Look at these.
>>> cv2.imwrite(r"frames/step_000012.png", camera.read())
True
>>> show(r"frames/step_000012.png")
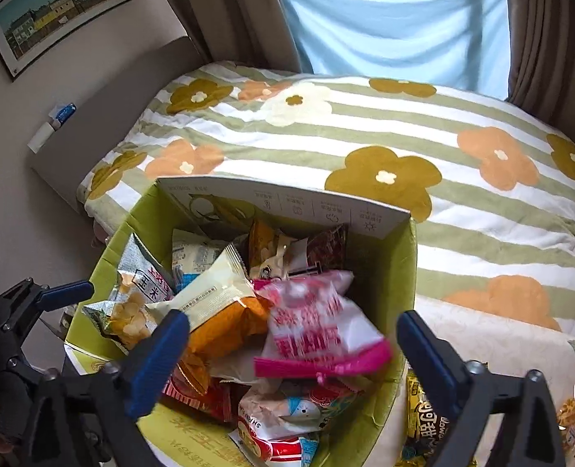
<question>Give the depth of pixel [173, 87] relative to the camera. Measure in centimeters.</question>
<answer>100.3 centimeters</answer>
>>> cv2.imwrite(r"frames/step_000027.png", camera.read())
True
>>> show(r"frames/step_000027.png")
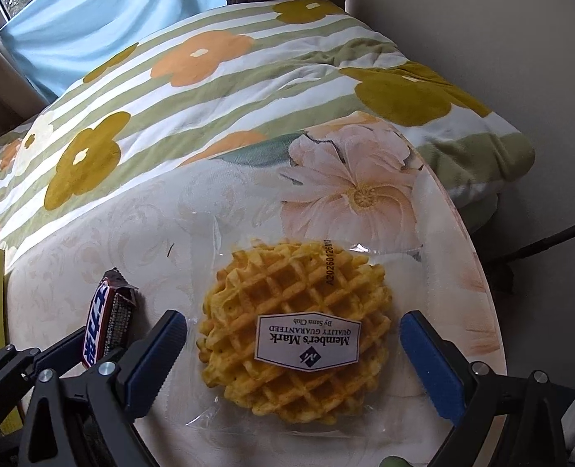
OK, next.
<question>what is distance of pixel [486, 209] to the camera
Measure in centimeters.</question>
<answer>37.6 centimeters</answer>
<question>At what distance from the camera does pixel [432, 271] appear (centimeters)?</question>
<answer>11.4 centimeters</answer>
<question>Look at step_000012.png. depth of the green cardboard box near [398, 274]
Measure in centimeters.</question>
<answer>17.3 centimeters</answer>
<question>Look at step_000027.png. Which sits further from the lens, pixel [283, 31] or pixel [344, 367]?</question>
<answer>pixel [283, 31]</answer>
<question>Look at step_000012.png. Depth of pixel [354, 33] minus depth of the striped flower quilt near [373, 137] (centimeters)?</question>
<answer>25.0 centimeters</answer>
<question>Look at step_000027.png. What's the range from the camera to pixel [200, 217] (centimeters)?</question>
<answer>14.5 centimeters</answer>
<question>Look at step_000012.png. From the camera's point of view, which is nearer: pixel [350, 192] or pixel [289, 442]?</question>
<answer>pixel [289, 442]</answer>
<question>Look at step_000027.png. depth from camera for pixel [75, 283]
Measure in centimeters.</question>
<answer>13.8 centimeters</answer>
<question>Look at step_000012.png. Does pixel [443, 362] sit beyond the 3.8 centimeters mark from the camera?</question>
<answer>yes</answer>
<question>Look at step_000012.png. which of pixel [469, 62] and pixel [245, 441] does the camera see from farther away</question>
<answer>pixel [469, 62]</answer>
